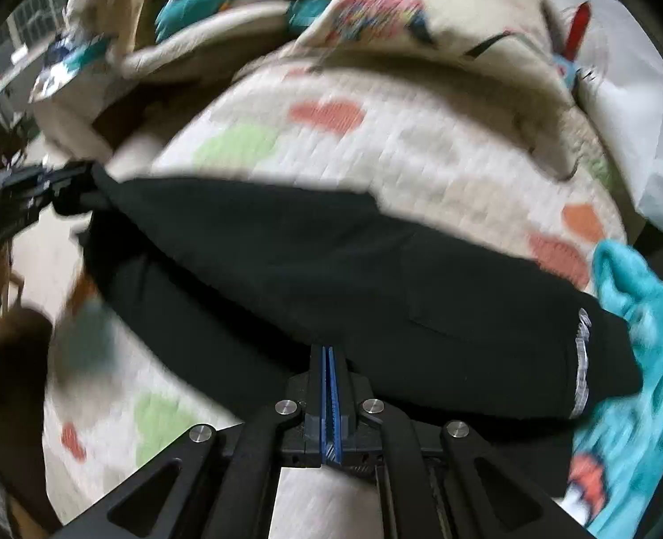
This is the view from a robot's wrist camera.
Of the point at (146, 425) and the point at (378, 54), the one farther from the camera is the point at (378, 54).
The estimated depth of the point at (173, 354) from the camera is 17.2 centimeters.
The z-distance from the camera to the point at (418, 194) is 24.5 centimeters.
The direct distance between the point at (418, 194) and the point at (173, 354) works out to 25.3 centimeters.
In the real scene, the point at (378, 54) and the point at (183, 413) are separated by 50.6 centimeters, point to point.
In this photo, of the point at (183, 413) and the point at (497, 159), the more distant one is the point at (497, 159).
